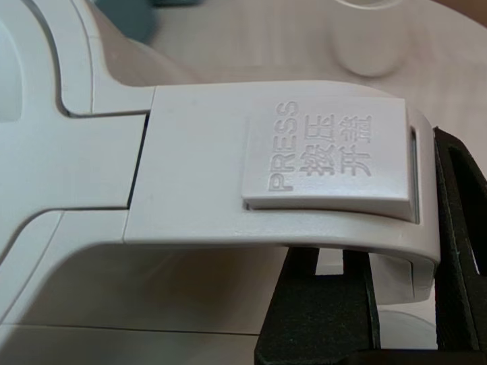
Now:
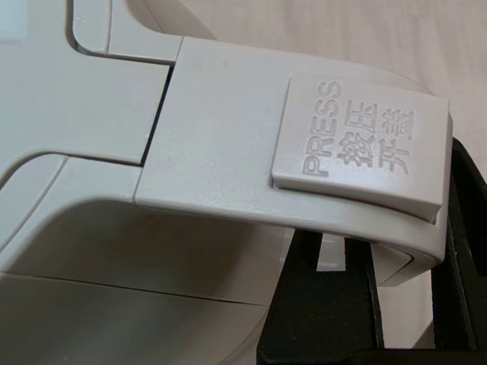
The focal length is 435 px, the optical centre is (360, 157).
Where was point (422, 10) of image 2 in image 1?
out of view
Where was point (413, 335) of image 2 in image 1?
out of view
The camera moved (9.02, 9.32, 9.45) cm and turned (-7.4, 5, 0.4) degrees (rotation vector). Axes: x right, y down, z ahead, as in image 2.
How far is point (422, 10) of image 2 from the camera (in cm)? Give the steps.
Match in image 1: out of view, so can't triangulate
Depth ≈ 28.5 cm
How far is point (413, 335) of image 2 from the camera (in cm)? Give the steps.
Match in image 1: out of view, so can't triangulate
Depth ≈ 22.1 cm
